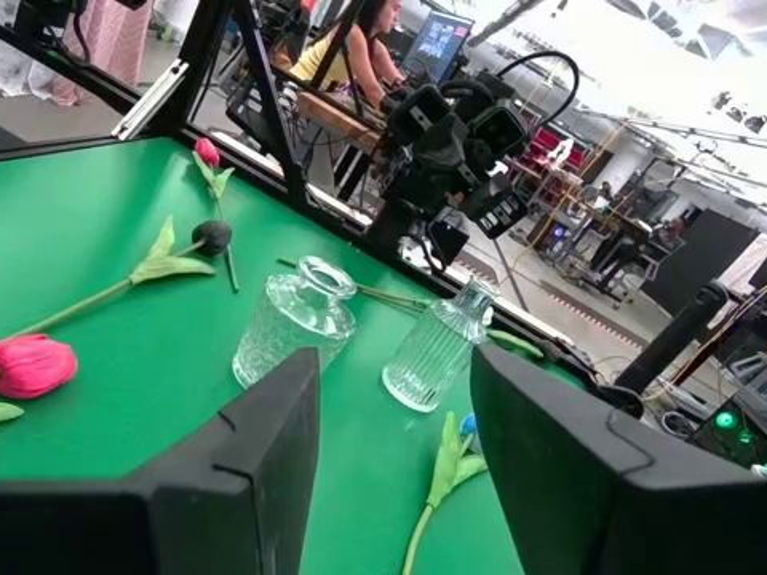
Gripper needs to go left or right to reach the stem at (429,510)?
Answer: Right
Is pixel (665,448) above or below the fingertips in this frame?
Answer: Below
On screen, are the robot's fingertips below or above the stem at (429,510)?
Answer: Above
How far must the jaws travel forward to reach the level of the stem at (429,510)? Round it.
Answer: 19 cm
